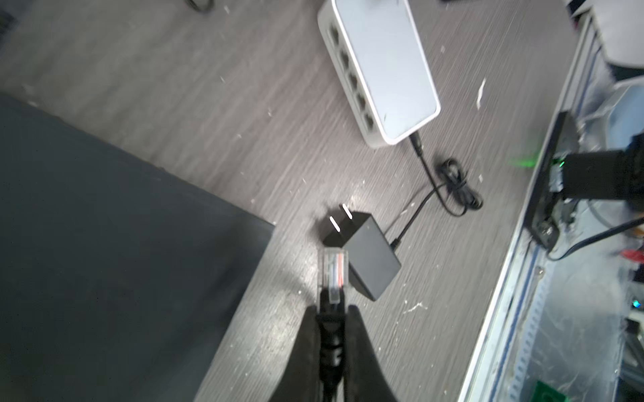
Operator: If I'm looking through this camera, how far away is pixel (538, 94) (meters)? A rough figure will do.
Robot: 0.32 meters
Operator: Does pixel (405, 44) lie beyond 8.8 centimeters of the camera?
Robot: Yes
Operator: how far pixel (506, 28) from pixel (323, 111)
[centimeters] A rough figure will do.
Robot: 29 centimeters
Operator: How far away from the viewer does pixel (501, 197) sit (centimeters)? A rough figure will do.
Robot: 28 centimeters
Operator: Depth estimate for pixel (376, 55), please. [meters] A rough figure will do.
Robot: 0.16 meters
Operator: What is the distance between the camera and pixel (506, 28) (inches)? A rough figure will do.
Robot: 11 inches
